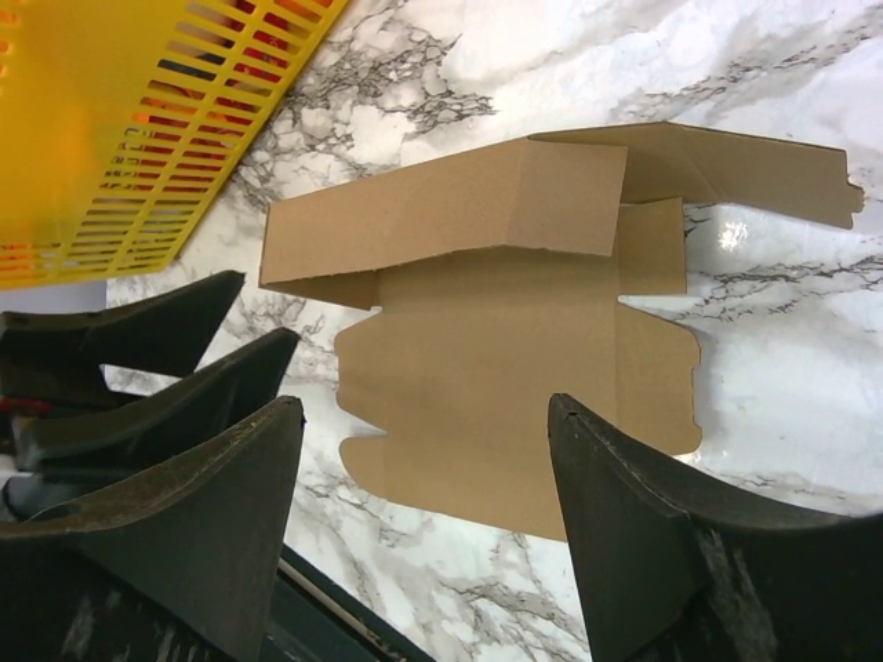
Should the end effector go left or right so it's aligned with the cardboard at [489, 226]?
right
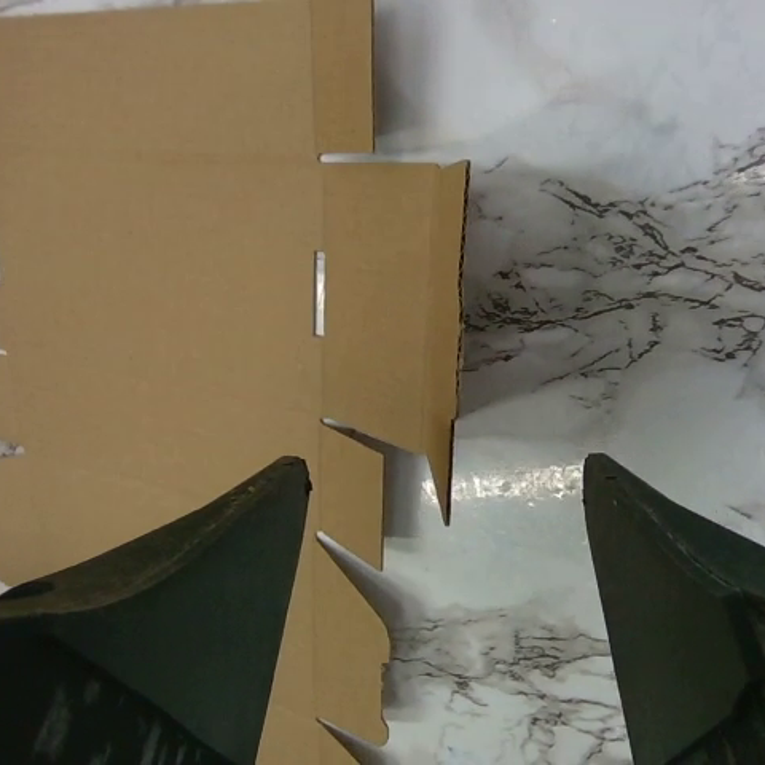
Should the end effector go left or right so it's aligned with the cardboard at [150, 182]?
left
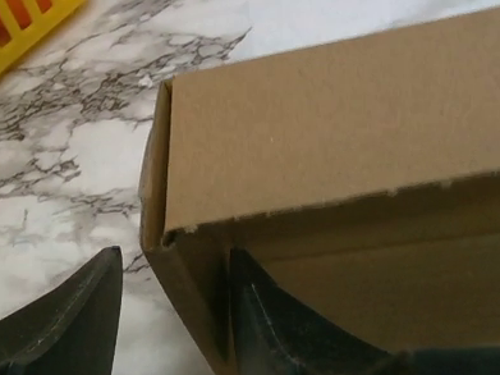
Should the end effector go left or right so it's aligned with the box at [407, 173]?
right
